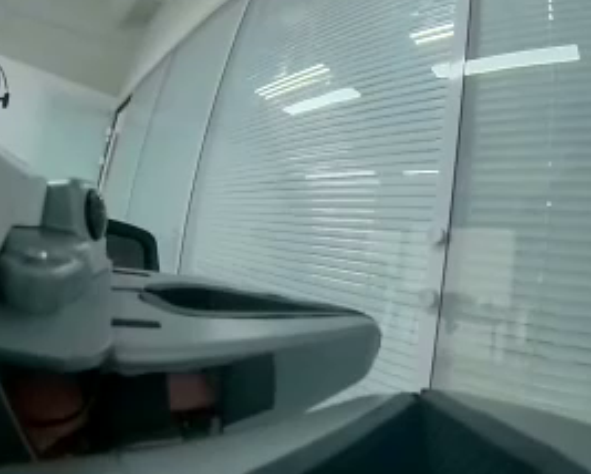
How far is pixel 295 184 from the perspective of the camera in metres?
0.839

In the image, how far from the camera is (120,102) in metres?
3.384

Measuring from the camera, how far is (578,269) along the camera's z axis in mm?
330

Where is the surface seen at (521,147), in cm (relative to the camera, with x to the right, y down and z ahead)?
(33.2, -14.0, 41.4)

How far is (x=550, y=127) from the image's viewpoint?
0.378 metres

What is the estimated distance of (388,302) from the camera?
1.907 ft

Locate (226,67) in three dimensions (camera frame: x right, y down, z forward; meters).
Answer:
(-0.307, -0.672, 1.329)

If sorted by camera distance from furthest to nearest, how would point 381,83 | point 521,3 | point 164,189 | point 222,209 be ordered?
point 164,189 → point 222,209 → point 381,83 → point 521,3

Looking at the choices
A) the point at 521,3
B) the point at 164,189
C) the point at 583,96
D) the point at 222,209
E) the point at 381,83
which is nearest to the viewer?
the point at 583,96

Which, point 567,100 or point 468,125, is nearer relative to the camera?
point 567,100

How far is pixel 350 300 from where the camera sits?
0.655 meters

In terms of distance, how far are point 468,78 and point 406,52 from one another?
0.182 metres

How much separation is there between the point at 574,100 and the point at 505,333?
37.1 cm

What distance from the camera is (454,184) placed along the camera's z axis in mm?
498

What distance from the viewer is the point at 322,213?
748 mm

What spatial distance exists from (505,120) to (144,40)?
12.282 ft

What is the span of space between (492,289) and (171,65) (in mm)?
2297

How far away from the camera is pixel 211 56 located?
151.1 cm

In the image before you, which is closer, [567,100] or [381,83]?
[567,100]

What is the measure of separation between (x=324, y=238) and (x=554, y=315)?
0.487 meters

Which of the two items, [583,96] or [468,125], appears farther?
[468,125]

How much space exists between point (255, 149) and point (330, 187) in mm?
371

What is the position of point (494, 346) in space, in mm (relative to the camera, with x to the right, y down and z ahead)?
(281, 168, 416)
